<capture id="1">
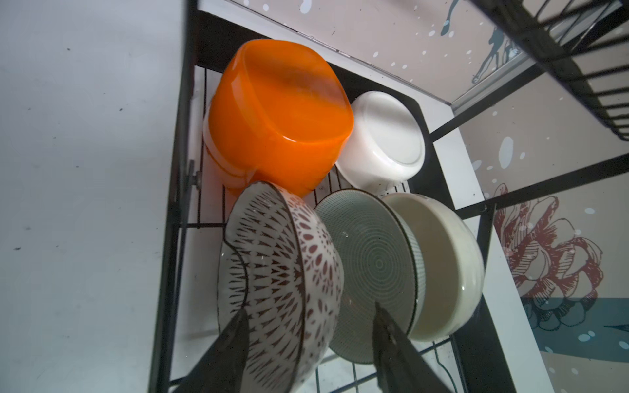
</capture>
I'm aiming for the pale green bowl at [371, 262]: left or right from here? right
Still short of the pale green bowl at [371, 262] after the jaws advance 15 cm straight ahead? No.
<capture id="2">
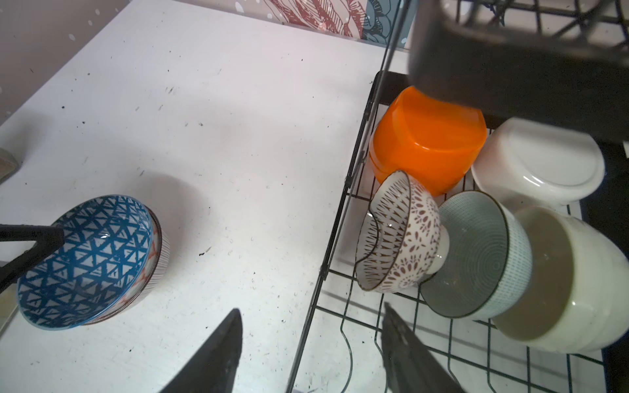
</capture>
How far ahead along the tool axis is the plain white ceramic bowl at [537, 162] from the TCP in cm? 15.2
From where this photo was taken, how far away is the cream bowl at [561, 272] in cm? 15.9
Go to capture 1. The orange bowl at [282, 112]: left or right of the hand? left
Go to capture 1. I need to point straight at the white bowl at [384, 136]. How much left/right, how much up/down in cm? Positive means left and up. (-7.6, +3.4)
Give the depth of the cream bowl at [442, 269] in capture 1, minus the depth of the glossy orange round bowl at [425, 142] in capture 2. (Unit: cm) -6.0
